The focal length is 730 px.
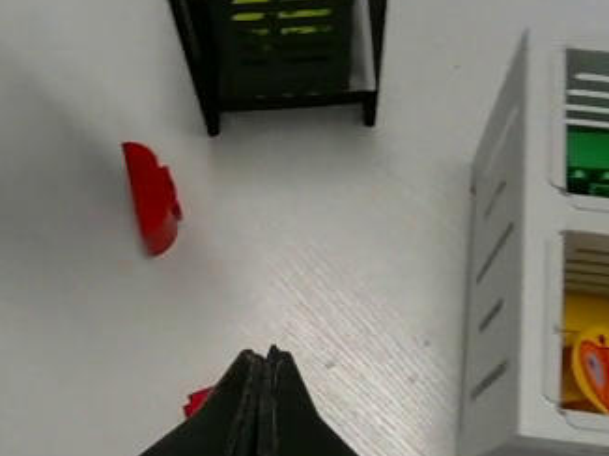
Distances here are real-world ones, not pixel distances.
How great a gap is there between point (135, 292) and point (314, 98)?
165 millimetres

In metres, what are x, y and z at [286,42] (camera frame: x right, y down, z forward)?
(-0.010, -0.101, 0.411)

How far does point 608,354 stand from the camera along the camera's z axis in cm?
32.9

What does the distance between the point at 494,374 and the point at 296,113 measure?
23.0 cm

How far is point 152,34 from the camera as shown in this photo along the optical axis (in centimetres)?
51.1

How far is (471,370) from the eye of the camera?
373 millimetres

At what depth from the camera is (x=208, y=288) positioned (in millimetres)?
434

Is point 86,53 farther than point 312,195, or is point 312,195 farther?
point 86,53

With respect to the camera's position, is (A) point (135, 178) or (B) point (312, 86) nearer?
(A) point (135, 178)

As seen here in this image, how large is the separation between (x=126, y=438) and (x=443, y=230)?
8.71 inches

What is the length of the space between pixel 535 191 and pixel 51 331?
283 millimetres

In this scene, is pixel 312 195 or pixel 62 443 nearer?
pixel 62 443

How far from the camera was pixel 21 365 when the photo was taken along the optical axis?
1.374ft

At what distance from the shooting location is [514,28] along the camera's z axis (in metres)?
0.503

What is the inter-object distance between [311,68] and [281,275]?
4.84 inches

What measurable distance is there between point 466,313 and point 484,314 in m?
0.066

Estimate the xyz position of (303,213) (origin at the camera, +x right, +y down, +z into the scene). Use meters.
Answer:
(-0.001, -0.008, 0.452)

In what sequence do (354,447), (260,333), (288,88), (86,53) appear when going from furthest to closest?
1. (86,53)
2. (288,88)
3. (260,333)
4. (354,447)

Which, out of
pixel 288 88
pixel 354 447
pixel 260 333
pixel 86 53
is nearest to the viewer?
pixel 354 447

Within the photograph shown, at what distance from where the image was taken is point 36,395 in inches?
16.18

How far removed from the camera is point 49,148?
47.7cm

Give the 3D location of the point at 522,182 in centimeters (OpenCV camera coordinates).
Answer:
(9.3, -1.9, 31.7)

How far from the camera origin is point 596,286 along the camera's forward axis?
1.151 ft
